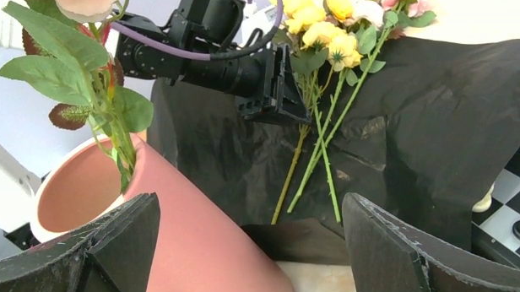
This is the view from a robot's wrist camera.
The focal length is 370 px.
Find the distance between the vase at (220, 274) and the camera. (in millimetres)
Close to 287 mm.
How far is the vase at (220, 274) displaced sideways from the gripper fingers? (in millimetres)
25 mm to the left, approximately.
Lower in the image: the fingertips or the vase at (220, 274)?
In the image, the vase at (220, 274) appears lower than the fingertips.
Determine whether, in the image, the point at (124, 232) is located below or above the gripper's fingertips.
The point at (124, 232) appears below the gripper's fingertips in the image.
